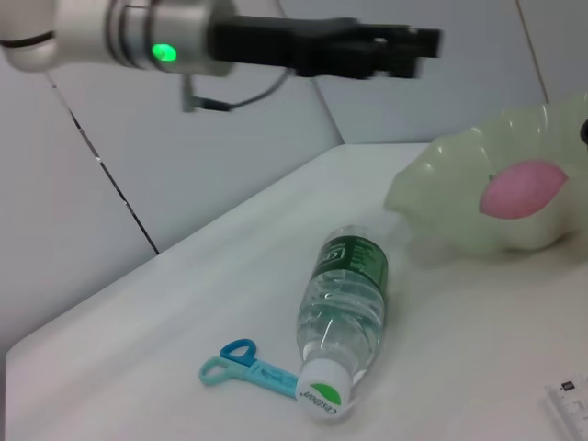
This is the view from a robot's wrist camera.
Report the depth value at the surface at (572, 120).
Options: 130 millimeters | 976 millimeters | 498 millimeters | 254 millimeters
498 millimeters
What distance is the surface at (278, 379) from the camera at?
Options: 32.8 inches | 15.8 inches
15.8 inches
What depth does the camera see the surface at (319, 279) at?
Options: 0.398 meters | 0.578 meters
0.398 meters
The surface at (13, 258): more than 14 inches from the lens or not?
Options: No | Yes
Yes
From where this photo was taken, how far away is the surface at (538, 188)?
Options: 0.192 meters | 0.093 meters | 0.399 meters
0.399 meters
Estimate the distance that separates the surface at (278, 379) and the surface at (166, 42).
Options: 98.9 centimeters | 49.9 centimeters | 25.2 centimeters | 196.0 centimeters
25.2 centimeters
